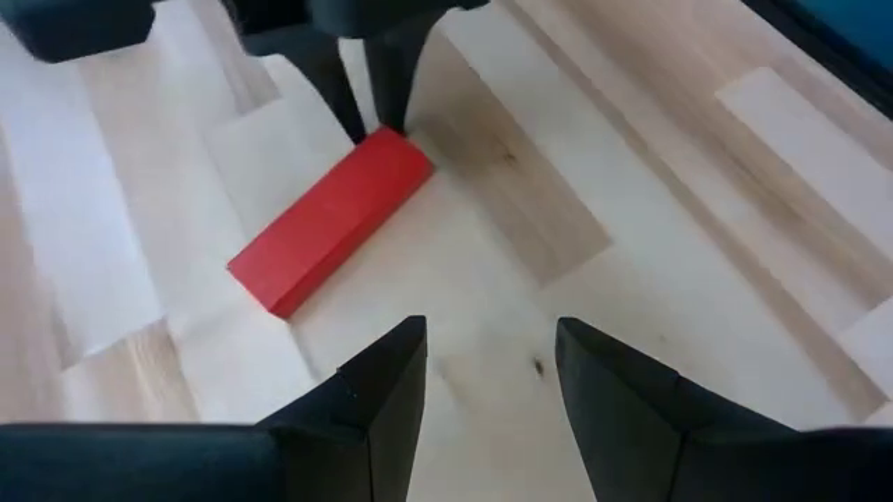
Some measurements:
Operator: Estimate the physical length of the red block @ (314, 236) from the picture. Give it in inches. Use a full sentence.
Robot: The longest measurement of the red block @ (314, 236) is around 3.4 inches.
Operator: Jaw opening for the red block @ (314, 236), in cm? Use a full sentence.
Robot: Edge to edge, the red block @ (314, 236) spans 3.0 centimetres.
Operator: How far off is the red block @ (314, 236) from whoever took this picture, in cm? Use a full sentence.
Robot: The red block @ (314, 236) appears at a camera distance of 17.9 centimetres.
